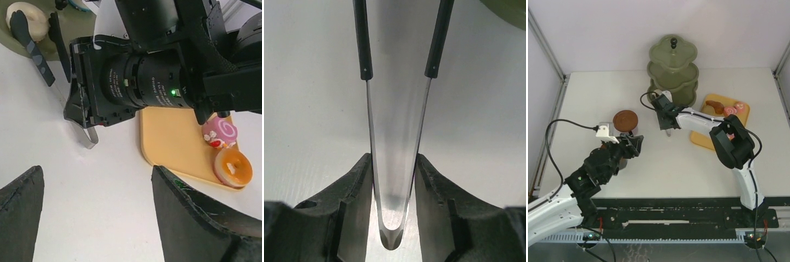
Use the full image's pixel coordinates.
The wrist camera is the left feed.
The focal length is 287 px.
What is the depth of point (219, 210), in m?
0.088
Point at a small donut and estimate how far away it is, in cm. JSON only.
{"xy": [232, 168], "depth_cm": 48.9}
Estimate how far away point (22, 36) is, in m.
0.437
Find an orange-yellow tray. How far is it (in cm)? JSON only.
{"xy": [170, 138], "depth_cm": 50.4}
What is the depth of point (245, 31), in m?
0.212
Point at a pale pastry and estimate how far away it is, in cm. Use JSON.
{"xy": [34, 14], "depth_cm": 45.9}
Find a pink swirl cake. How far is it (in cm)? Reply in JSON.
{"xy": [220, 133], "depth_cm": 51.8}
